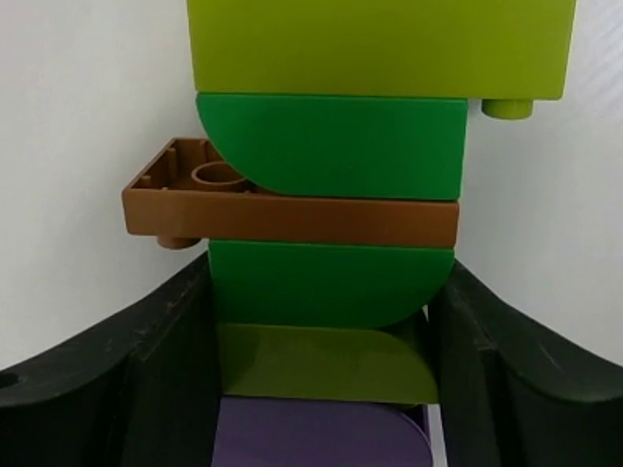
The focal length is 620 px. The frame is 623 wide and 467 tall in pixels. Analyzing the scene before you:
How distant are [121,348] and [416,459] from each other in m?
0.077

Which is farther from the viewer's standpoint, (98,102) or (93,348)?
(98,102)

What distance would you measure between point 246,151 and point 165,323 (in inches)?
1.29

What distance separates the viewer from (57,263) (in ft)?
0.567

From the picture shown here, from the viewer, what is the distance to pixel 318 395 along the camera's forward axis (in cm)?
13.4

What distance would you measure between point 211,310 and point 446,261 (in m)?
0.049

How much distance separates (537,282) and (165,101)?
0.342 feet

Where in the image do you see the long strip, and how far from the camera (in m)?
(329, 147), 0.109 m

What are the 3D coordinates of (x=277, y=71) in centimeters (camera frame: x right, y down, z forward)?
(-0.6, -2.7, 10.3)

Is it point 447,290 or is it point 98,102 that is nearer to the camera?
point 447,290

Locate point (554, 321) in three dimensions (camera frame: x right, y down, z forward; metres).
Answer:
(0.065, 0.024, 0.163)

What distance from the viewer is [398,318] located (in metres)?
0.127

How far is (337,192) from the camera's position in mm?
114

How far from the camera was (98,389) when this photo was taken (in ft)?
0.251

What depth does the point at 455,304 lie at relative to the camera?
0.110 m

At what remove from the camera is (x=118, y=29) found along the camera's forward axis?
142mm

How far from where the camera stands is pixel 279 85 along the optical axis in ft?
0.343

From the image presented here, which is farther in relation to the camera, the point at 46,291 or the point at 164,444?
the point at 46,291
